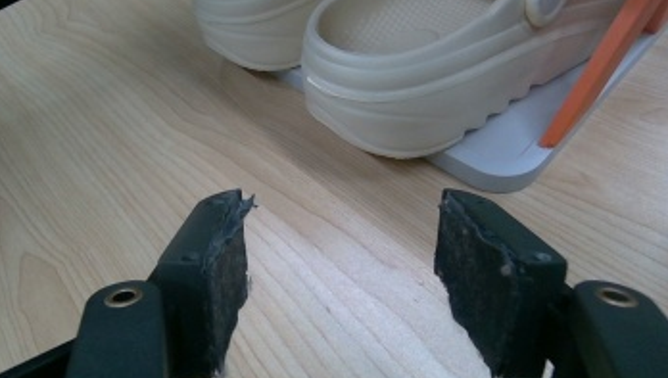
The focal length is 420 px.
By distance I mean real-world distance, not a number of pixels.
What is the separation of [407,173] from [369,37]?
0.072 meters

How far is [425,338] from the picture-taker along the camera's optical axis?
6.50 inches

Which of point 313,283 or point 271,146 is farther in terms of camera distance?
point 271,146

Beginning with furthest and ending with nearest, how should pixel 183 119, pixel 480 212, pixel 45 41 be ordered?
pixel 45 41
pixel 183 119
pixel 480 212

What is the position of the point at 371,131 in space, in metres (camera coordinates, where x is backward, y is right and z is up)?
(-0.186, 0.016, 0.025)

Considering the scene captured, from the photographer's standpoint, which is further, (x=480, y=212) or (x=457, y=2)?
(x=457, y=2)

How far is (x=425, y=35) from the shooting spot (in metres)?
0.214

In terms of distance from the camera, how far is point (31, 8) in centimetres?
39.1

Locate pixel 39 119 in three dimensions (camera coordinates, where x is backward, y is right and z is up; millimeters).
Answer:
(-283, -209, 49)

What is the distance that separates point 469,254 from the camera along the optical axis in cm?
8.9

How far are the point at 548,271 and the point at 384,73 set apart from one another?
0.376 ft

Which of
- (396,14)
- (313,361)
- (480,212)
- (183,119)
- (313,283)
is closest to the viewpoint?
(480,212)

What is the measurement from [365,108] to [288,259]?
7.7 centimetres

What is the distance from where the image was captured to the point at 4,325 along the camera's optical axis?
0.619ft

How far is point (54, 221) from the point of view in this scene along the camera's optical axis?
22.4cm

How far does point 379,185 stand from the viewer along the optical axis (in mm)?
214

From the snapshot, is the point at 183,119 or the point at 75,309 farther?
the point at 183,119

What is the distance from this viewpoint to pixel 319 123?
0.246 m

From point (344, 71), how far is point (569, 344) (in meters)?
0.131

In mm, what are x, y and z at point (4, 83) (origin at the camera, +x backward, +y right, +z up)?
(-317, -263, 85)

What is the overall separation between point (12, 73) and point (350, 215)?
12.38 inches

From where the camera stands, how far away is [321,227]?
202mm

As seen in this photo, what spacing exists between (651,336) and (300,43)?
22.0 cm
